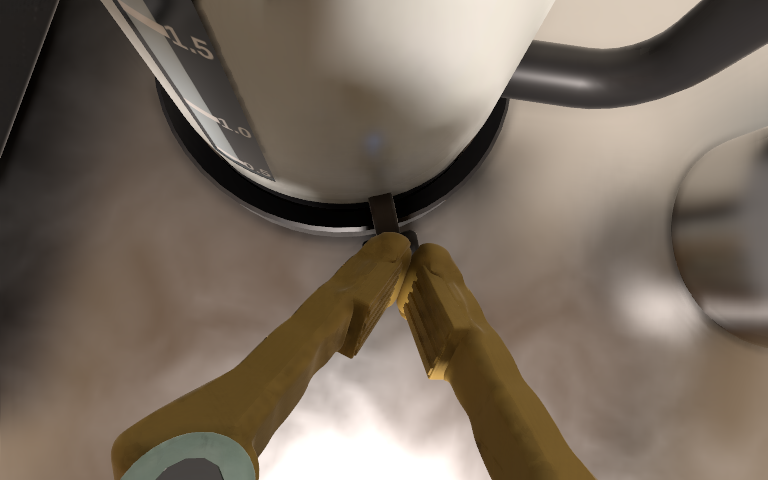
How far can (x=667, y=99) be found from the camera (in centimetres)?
21.9

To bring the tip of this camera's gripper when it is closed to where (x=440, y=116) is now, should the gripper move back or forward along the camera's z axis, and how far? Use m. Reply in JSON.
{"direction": "back", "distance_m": 0.032}

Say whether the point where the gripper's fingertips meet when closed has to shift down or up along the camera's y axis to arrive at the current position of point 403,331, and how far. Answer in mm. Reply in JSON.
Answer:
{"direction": "down", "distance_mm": 38}

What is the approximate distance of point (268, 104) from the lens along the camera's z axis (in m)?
0.087

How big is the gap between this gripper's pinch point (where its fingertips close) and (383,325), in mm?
64

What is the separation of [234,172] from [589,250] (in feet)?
0.653

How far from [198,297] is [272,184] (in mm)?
79

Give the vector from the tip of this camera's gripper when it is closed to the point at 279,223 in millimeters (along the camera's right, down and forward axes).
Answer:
(-60, -19, 41)

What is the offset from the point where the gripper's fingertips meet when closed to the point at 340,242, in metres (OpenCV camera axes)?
(-0.031, -0.010, 0.056)

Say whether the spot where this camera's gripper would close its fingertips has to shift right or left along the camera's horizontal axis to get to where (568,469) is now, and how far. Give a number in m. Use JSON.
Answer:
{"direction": "right", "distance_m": 0.028}

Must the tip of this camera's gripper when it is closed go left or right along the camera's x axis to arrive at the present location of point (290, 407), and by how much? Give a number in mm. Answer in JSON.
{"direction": "left", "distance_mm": 28}

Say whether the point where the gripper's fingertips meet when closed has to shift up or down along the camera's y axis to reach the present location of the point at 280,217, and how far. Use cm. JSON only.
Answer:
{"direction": "up", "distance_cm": 2.2}

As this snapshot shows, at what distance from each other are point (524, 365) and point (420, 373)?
58 mm

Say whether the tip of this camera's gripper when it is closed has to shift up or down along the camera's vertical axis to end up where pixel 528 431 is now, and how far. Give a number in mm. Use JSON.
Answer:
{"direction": "down", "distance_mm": 30}

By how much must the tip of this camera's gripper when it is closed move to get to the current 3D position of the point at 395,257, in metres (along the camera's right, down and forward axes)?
(-0.004, -0.005, -0.020)

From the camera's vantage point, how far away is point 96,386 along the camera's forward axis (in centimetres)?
17.2

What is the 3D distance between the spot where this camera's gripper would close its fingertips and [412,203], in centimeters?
5.2

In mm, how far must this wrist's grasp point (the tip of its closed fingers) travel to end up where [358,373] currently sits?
80

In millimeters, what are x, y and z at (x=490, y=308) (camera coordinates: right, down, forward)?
(59, 38, 195)

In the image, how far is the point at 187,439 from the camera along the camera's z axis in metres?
0.053
